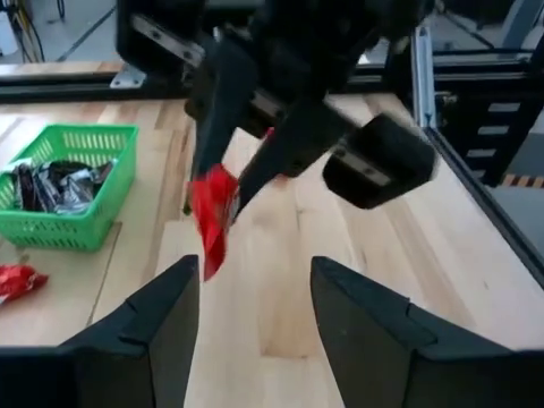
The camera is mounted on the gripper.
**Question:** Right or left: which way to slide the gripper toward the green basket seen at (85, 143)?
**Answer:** Left.

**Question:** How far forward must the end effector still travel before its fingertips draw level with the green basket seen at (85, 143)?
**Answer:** 32.4 cm.

